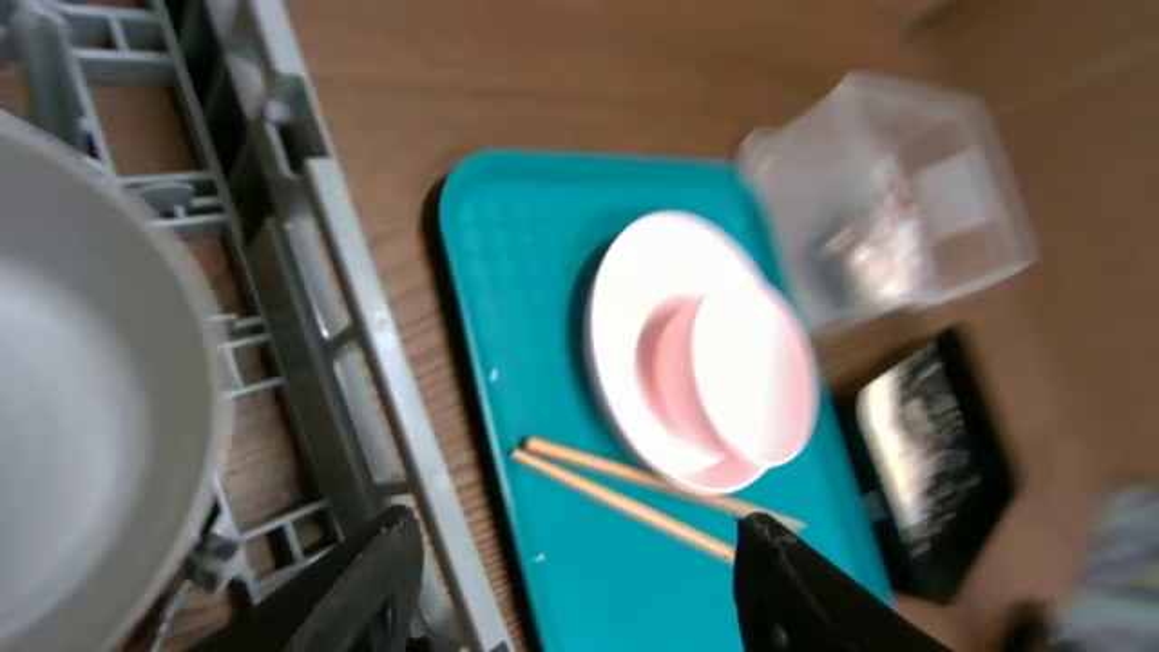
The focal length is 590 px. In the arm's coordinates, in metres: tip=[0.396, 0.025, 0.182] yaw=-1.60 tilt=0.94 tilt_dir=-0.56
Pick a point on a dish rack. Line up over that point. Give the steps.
Dish rack: pixel (259, 200)
Where the gripper would land: (321, 519)
Gap right in the picture ≈ -0.044 m
Gap up in the picture ≈ 0.115 m
Picture right, in the arm's axes = (cos(yaw), sin(yaw)) = (cos(-1.60), sin(-1.60)) = (-0.029, -1.000)
Picture up, in the arm's axes = (-sin(yaw), cos(yaw)) = (1.000, -0.029)
Move = gap right × picture right + gap up × picture up = -0.044 × (-0.029, -1.000) + 0.115 × (1.000, -0.029) = (0.116, 0.041) m
Goal = tip + move = (0.396, 0.025) + (0.116, 0.041) = (0.512, 0.066) m
Distance to move = √(0.116² + 0.041²) = 0.123 m
Lined up already (within 0.02 m)? 0.123 ≥ 0.02, so no
